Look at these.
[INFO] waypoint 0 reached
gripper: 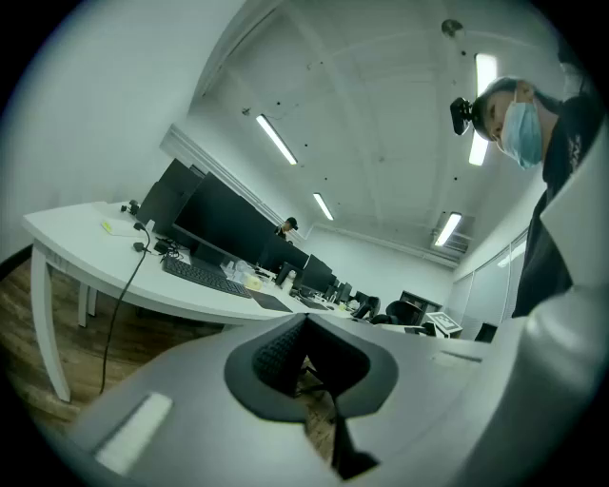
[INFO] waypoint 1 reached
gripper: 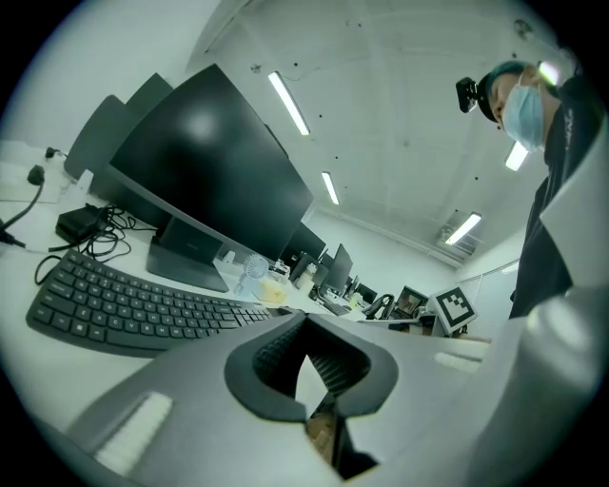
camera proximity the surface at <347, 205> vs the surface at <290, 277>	The surface at <290, 277>.
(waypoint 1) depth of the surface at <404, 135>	1.8 m.
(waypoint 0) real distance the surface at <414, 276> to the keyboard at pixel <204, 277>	4.7 m.
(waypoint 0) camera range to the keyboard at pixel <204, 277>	0.5 m.
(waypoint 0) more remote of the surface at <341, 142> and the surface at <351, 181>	The surface at <351, 181>.
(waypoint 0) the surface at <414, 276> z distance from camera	3.5 m.
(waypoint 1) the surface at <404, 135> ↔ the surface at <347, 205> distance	2.9 m.
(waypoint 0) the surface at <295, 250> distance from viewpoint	1.7 m.
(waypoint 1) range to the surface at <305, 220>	4.8 m.
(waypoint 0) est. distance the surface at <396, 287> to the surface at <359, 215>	2.4 m.
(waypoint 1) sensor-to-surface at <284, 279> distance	0.7 m.
